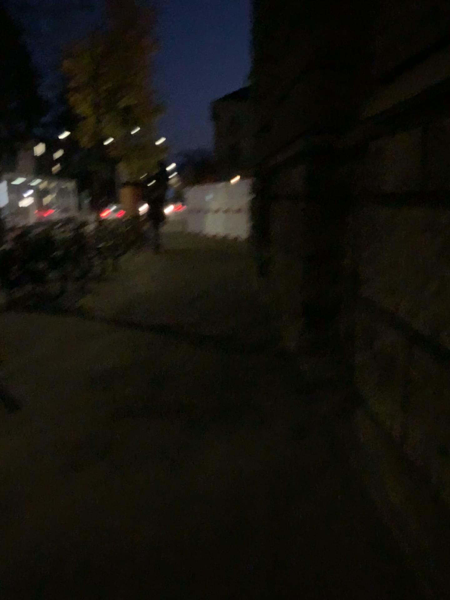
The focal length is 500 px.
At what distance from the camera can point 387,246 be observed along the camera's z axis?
2.24 metres

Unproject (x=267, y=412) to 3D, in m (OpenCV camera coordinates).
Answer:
(0.27, 0.75, 3.17)

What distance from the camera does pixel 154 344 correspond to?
185 inches

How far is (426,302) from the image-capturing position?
185 centimetres

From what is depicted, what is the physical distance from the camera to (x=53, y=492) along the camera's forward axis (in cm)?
235

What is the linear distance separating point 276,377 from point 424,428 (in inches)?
74.8

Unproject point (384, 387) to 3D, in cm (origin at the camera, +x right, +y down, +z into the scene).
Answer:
(73, 42, 228)

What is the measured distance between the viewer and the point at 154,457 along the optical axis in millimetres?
2652

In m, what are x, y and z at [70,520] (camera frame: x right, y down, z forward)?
(-0.66, 0.97, 2.14)

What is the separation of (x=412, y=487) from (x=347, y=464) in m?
0.55

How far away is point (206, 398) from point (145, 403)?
411 mm

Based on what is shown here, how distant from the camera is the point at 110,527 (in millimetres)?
2090

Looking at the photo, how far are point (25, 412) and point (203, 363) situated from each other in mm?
1442

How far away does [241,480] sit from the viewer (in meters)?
2.42

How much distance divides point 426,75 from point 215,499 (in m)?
1.95

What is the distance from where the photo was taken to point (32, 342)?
4891 mm

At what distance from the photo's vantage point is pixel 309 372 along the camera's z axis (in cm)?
377
